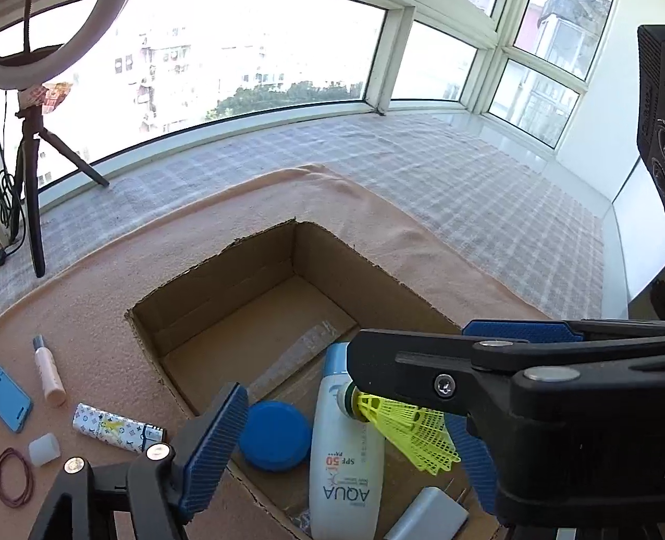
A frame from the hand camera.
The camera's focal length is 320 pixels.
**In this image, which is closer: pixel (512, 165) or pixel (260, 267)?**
pixel (260, 267)

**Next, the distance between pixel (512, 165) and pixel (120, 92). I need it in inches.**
about 37.5 inches

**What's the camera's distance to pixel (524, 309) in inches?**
about 13.7 inches

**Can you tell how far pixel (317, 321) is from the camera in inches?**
about 11.1 inches

